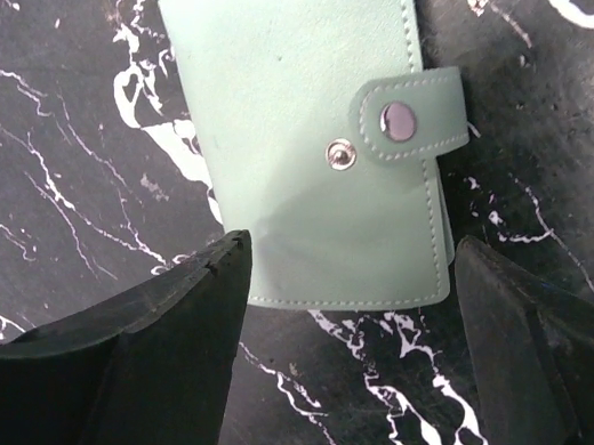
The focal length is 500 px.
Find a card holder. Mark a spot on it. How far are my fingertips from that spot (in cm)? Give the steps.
Where the fingertips would meet: pixel (350, 246), depth ≈ 14.9 cm
Card holder: pixel (329, 122), depth ≈ 13.9 cm
Forward = object depth - fingertip depth = 13.9 - 14.9 = -1.0 cm
Right of the fingertips ≈ -0.6 cm
Down from the fingertips ≈ -3.6 cm
Total distance = √(forward² + right² + down²) = √((-1.0)² + (-0.6)² + (-3.6)²) = 3.8 cm
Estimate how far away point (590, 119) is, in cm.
14.2
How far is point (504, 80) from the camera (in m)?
0.145
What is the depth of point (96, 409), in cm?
6.3
